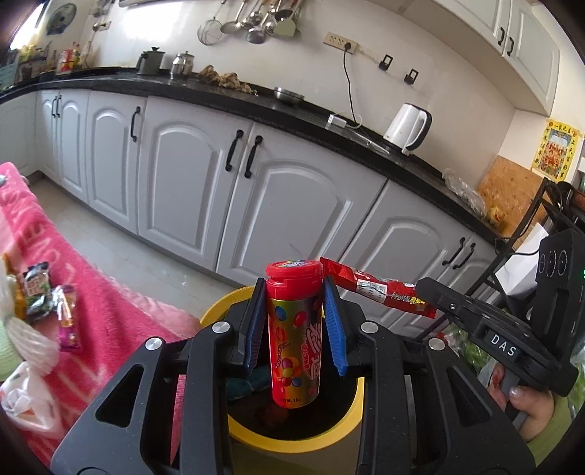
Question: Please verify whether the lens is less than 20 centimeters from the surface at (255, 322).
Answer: Yes

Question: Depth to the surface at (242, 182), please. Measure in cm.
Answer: About 63.4 centimeters

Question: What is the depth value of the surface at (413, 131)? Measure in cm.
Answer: About 76.5 centimeters

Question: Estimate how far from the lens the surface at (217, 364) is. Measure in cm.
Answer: About 6.1 centimeters

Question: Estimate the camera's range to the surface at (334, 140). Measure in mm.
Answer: About 517 millimeters

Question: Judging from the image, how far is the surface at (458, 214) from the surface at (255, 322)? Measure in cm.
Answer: About 70.8 centimeters

